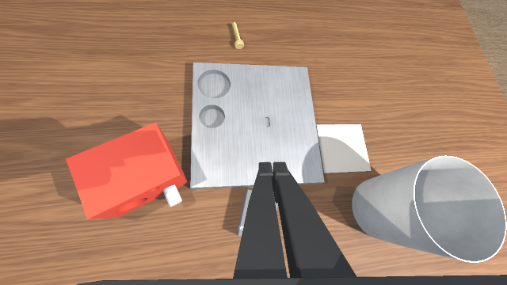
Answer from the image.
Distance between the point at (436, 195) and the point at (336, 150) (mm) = 134
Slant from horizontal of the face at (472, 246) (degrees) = 88
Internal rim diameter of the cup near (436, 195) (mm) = 97
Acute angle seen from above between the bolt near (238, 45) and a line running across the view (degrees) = 76
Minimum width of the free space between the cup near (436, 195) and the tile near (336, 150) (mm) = 12
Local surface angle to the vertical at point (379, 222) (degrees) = 4
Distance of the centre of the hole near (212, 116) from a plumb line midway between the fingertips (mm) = 117
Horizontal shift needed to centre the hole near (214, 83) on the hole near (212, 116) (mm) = 52
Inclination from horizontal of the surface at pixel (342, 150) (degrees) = 0
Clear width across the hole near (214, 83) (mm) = 48
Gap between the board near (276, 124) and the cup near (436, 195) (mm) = 51
